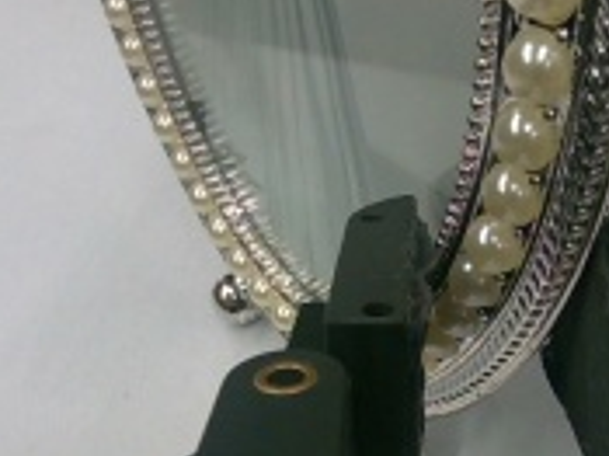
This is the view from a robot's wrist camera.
distance from camera to the spot at [227, 214], in centimetres? Answer in JSON.
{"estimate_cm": 15.8}

How far is the spot at [488, 102] from the spot at [227, 214], in centimetres? Answer in JSON.
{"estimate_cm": 7.8}

how far away is the spot at [488, 102] from the camera in this shot
Give it in centimetres. Answer in JSON.
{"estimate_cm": 9.0}

Depth to the spot at [544, 287], please. Give it in centimetres. Answer in JSON.
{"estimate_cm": 8.9}

Is the spot at [506, 46] more distant from the camera than 10cm? Answer in JSON.
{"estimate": false}

Give me the range from the camera to the spot at [447, 391]. Give it in centimetres. Answer in JSON.
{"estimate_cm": 10.2}

Tell me the distance from the camera to the spot at [92, 321]. Give it in centimetres. Answer in JSON.
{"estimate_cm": 20.2}

